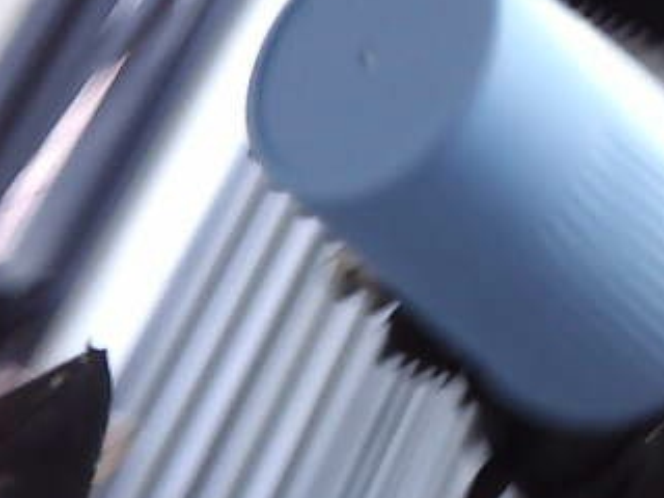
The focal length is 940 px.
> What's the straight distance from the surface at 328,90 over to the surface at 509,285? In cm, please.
Approximately 5 centimetres.
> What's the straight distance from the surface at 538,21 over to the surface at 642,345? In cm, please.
Approximately 7 centimetres.
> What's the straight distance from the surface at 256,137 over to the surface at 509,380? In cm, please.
Approximately 8 centimetres.
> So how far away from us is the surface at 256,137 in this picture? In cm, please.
19 centimetres or so.
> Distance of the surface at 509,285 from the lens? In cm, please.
Maybe 18 centimetres.
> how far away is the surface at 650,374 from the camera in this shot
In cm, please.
Estimated at 19 centimetres.
